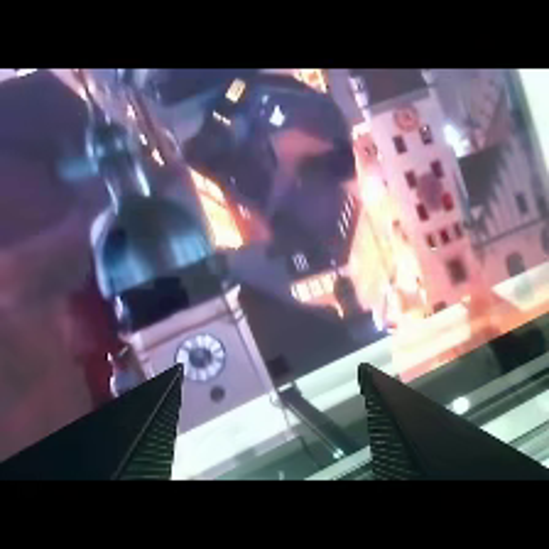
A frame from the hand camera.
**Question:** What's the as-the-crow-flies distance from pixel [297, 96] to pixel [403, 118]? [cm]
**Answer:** It comes to 7.9 cm.

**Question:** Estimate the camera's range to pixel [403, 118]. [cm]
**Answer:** Estimated at 41.8 cm.

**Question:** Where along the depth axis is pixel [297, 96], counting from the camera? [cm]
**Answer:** Around 39.9 cm.

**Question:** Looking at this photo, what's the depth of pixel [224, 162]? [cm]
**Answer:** 38.9 cm.

